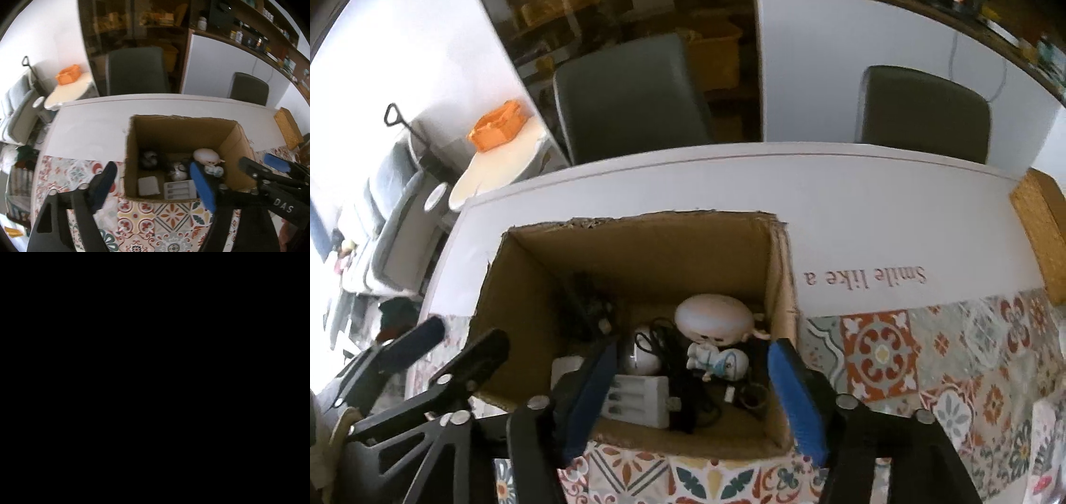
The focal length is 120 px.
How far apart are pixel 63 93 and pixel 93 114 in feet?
3.138

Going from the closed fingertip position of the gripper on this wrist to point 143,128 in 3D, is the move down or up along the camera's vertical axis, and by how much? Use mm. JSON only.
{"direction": "up", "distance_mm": 42}

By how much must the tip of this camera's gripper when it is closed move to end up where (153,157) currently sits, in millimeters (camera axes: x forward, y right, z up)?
(158, -1, -28)

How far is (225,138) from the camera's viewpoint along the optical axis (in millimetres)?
262

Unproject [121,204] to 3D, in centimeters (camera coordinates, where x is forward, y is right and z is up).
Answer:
(25.3, -8.1, -18.2)

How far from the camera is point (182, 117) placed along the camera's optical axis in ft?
0.713

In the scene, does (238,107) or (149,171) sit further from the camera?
(238,107)

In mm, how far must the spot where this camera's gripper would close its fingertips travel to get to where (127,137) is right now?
75

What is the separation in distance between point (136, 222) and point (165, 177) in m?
0.141

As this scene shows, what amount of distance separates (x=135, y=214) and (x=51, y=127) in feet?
1.591

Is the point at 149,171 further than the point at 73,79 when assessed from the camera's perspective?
No

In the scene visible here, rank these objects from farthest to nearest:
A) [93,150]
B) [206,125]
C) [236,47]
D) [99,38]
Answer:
[99,38] → [236,47] → [93,150] → [206,125]

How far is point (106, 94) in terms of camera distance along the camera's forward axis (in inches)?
46.71

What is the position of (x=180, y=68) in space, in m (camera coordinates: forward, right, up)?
(0.967, 0.246, 0.586)

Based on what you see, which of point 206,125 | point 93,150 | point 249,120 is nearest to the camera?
point 206,125

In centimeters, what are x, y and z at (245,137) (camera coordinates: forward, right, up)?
(19.2, 19.0, -1.2)

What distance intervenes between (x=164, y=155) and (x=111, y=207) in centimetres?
19.6

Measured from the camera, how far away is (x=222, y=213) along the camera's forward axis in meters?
0.051

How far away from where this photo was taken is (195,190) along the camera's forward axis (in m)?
0.229

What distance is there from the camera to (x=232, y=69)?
2.442ft

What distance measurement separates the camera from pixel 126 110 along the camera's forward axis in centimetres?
43.6

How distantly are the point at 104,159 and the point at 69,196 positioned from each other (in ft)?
0.900

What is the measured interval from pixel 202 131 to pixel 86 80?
1.266 metres

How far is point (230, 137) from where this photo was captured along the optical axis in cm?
24.3

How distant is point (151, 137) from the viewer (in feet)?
0.867

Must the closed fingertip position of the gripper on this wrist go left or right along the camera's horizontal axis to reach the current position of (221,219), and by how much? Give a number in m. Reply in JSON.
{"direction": "right", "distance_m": 0.040}

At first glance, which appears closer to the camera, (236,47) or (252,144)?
(252,144)
